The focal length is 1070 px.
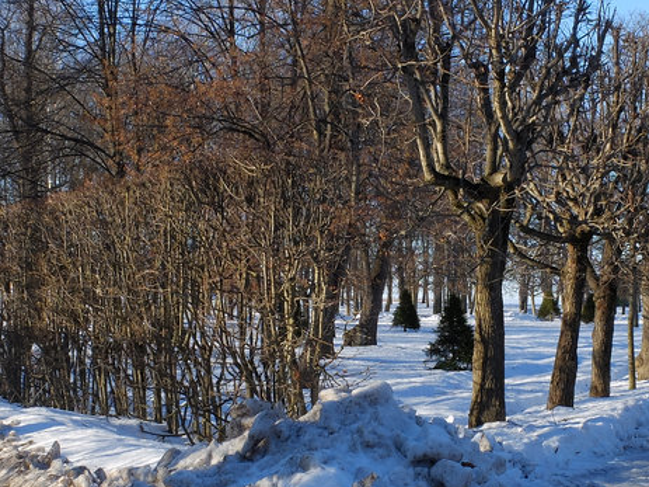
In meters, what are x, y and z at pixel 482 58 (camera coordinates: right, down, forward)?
(1.96, -2.26, 13.33)

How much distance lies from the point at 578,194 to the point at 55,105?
66.2 ft

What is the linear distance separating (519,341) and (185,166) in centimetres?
2814

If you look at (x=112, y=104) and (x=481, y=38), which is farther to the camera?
(x=112, y=104)

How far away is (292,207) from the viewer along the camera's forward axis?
11.1 metres

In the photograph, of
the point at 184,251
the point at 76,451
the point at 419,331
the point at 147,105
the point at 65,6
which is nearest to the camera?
the point at 76,451

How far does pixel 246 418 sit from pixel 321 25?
13534 mm

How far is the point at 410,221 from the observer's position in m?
22.6

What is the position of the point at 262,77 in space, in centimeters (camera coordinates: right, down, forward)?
(-117, -315, 2098)

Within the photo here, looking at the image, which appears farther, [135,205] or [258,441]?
[135,205]

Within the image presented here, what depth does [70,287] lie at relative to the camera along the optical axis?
14.7m

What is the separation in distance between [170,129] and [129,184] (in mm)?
7646

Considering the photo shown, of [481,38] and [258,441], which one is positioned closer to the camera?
[258,441]

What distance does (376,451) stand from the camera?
7.21m

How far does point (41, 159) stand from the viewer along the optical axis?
26560mm

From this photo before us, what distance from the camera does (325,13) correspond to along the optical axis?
69.3 ft

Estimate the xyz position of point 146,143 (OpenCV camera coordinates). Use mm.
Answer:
(-3607, -2000, 22217)

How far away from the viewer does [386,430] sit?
741cm

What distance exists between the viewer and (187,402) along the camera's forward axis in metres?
12.4

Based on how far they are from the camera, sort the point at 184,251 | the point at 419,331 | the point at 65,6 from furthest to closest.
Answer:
the point at 419,331 > the point at 65,6 > the point at 184,251

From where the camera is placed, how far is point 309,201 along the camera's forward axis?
36.6ft

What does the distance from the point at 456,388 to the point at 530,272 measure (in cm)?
3854

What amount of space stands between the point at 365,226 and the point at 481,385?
26.7 feet
